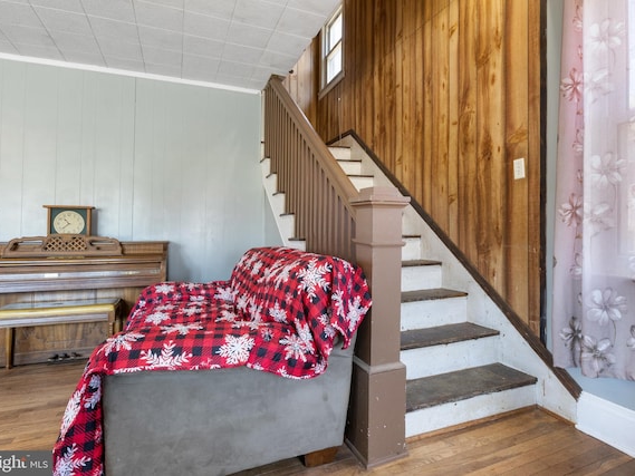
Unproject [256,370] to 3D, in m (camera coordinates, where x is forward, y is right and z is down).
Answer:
(1.29, -0.22, 0.48)

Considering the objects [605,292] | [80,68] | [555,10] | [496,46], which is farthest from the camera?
[80,68]

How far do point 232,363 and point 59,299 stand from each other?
2.52m

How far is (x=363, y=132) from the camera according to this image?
3.59m

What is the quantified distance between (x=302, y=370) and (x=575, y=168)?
4.86ft

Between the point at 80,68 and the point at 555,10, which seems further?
the point at 80,68

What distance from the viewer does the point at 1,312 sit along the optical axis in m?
2.48

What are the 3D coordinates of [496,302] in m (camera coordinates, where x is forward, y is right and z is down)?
(2.08, 1.07, 0.39)

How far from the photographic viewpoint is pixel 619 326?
4.67ft

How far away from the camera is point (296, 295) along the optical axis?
4.60ft

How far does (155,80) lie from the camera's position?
11.3 feet

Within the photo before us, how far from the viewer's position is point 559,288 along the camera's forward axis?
162cm

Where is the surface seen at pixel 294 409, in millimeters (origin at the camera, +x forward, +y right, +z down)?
(1371, -87, 658)

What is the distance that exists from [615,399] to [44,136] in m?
4.31

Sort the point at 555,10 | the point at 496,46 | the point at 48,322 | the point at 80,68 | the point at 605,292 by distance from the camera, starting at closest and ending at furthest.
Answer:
the point at 605,292 → the point at 555,10 → the point at 496,46 → the point at 48,322 → the point at 80,68

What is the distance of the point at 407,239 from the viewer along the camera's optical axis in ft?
8.87

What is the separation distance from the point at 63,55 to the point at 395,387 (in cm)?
360

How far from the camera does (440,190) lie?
255 cm

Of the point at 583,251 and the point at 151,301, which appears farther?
the point at 151,301

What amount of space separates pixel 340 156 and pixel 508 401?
268 centimetres

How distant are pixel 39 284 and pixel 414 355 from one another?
104 inches

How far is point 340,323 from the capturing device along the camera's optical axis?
1.34 metres

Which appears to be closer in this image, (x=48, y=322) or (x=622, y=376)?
(x=622, y=376)
